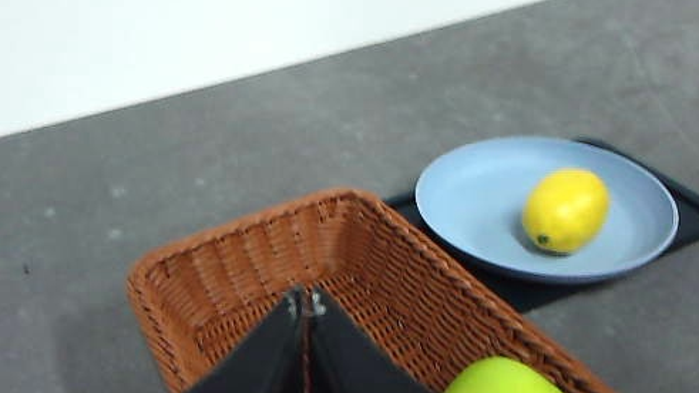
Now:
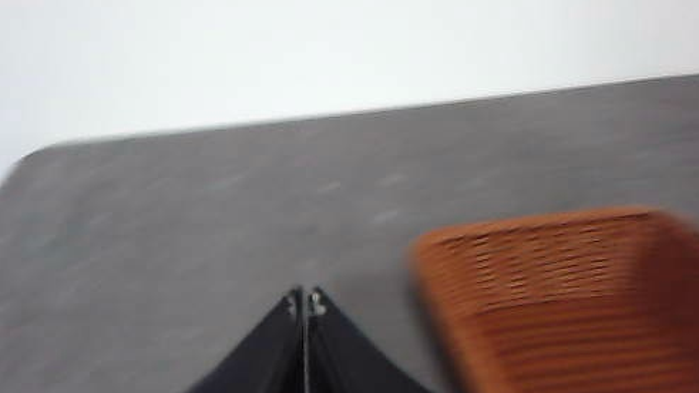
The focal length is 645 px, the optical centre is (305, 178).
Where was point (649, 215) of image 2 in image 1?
[343, 197]
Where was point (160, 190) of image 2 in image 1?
out of view
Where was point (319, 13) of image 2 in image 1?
[9, 19]
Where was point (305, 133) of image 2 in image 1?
[20, 151]
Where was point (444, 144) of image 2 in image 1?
[171, 143]
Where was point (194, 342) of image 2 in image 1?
out of view
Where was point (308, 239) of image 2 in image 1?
[26, 279]
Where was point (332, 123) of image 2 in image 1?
[51, 135]
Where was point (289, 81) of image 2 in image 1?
out of view
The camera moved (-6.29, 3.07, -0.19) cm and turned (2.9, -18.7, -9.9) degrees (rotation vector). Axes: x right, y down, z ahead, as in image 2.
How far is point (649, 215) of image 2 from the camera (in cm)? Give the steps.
In image 1: (343, 197)
Lens distortion: small
Without the rotation = (343, 197) rotated by (-2.9, 18.7, 9.9) degrees = (559, 259)
Parallax in x = 559 − 649 = -90 px
Pixels from centre = 559 − 305 = 254 px
Depth = (focal length × move right − pixels from centre × move ahead) ÷ parallax = (645 × (-6.29) − 254 × (-0.19)) ÷ (-90) = (-4057.05 − (-48.26)) ÷ (-90) = -4008.79 ÷ (-90) = 44.5 cm
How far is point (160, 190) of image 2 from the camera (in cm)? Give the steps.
In image 1: out of view, so can't triangulate
Estimated depth ≈ 69.7 cm
